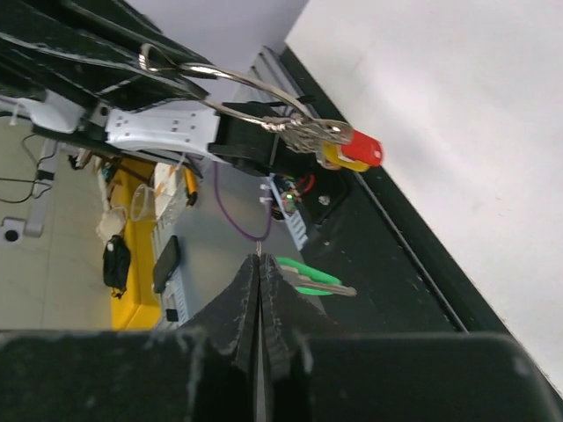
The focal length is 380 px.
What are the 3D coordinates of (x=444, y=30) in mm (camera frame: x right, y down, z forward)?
(175, -194, 415)

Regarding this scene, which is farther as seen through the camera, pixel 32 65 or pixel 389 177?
pixel 389 177

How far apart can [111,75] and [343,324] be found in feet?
1.152

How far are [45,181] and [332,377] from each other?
31.72 inches

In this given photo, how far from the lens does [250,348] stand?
0.063 metres

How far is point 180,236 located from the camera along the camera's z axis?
86.7 centimetres

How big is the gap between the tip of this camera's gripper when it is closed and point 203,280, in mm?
612

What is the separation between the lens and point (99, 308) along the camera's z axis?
2.549 meters

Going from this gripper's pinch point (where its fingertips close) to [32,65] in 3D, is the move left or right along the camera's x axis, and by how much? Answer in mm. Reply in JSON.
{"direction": "left", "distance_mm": 131}

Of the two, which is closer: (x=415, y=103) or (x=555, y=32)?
(x=555, y=32)

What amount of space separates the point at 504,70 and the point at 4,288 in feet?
9.224

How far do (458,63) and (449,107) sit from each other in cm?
4.6

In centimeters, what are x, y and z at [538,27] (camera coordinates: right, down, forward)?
(22.2, -15.9, 33.7)

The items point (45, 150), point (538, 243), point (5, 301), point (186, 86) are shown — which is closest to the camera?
point (186, 86)

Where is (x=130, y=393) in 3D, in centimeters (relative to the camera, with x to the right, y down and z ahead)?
(-1.2, 1.4, 2.9)

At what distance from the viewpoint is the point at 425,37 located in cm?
43.2

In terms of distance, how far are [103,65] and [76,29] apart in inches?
0.83

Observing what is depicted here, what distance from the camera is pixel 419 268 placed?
0.386 m

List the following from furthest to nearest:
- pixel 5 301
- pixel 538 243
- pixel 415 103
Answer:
1. pixel 5 301
2. pixel 415 103
3. pixel 538 243

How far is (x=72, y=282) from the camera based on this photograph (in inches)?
100.35

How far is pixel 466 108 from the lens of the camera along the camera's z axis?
1.230 ft

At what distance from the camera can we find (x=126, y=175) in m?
3.035

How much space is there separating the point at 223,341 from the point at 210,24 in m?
0.716

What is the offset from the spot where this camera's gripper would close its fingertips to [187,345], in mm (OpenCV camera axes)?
(0, -8, -117)

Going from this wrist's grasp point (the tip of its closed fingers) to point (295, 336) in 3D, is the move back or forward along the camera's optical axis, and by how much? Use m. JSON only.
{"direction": "back", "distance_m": 0.077}

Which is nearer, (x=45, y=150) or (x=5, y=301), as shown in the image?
(x=45, y=150)

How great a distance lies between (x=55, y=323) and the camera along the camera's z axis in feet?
7.627
